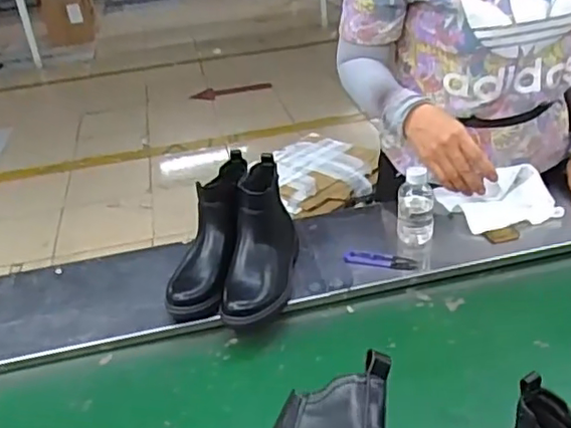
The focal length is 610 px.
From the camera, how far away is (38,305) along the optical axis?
0.989m

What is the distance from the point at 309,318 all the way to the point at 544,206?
47.8cm

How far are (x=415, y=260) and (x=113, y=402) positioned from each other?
53.5cm

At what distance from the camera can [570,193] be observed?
1130 mm

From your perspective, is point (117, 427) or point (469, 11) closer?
point (117, 427)

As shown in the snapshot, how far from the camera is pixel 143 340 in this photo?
93.0 cm

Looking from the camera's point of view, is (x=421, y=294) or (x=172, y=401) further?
(x=421, y=294)

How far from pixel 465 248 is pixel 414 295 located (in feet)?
0.523

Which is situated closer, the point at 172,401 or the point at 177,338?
the point at 172,401

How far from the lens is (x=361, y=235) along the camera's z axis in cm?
111.9

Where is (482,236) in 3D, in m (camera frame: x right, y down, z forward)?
(0.339, 0.039, 1.041)

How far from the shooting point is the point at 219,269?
0.935m

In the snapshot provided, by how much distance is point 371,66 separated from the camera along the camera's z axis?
102.8cm

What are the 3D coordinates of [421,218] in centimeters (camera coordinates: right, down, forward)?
(23.1, 0.8, 102.4)

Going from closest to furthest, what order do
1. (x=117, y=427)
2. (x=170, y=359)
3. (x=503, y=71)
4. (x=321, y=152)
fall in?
(x=117, y=427) → (x=170, y=359) → (x=503, y=71) → (x=321, y=152)

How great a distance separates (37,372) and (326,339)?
0.418m

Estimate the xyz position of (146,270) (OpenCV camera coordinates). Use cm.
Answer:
(-23.9, 9.8, 105.2)

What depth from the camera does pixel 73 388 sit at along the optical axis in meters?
0.847

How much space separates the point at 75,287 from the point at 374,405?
711 millimetres

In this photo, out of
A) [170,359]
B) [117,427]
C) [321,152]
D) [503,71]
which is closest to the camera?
[117,427]

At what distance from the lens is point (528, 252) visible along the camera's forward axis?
3.358 feet

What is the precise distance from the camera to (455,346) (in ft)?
2.858

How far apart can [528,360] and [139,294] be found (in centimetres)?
59.9
